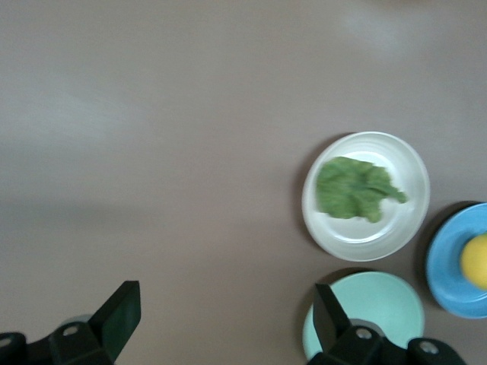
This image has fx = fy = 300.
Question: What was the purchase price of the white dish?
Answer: The photo cannot show that.

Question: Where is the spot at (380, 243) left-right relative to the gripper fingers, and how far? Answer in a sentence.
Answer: The lateral offset of the spot at (380, 243) from the gripper fingertips is 22.2 centimeters right.

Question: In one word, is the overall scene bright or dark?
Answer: Bright

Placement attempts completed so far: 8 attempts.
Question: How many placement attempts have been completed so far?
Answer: 8 attempts

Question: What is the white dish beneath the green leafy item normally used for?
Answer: It is normally used for holding or serving food.

